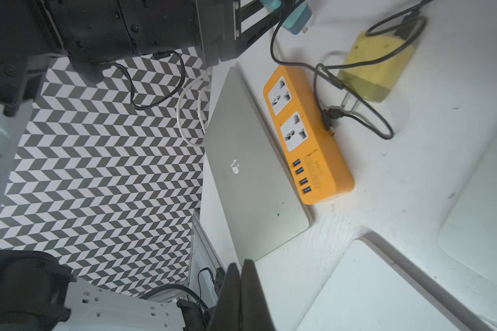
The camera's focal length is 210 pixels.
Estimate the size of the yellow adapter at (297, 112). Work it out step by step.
Physical size: about 15.5 cm
Edge pixels: (279, 66), (330, 197)
Apparent size = sqrt((330 - 279)^2 + (197 - 66)^2) = 141 px
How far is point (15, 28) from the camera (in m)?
0.147
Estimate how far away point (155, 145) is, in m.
0.576
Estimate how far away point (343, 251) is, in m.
0.213
